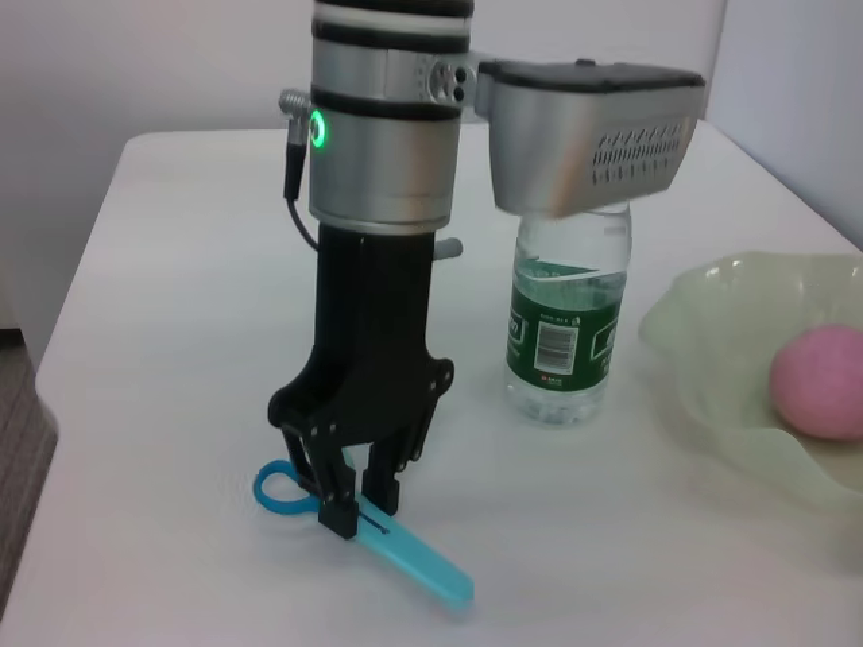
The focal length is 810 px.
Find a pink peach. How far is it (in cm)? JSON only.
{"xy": [819, 383], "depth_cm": 43.3}
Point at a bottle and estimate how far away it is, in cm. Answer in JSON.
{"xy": [568, 332], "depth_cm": 42.5}
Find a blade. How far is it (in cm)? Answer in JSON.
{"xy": [420, 565], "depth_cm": 37.3}
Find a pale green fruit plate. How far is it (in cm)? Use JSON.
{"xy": [727, 363], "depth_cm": 49.9}
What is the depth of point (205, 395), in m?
0.478
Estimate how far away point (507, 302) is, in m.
0.574
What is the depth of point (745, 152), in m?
0.817
